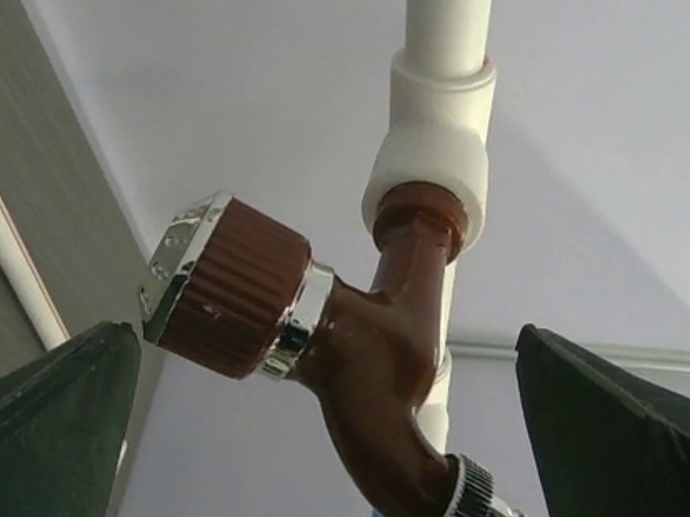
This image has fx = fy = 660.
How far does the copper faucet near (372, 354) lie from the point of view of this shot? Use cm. Roughly 14.3 centimetres.
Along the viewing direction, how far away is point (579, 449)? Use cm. Roughly 11.1 centimetres.
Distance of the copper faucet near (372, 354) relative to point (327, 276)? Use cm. Roughly 2.0 centimetres.
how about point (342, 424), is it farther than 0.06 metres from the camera Yes.
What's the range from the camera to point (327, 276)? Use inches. Roughly 5.6 inches.
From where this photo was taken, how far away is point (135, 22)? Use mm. Roughly 646 millimetres.
